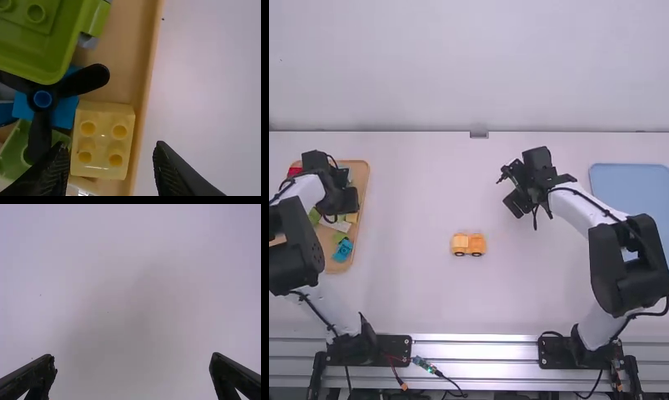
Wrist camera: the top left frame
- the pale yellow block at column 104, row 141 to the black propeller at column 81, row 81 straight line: 3.8 centimeters
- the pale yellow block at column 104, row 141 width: 3.3 centimeters
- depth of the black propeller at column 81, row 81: 9.9 centimeters
